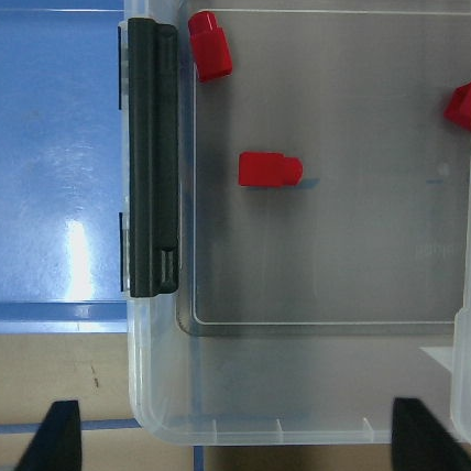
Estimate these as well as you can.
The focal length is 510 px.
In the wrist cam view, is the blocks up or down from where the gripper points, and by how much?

up: 7.3cm

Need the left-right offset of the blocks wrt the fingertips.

right: 5.1cm

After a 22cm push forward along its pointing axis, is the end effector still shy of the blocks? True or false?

true

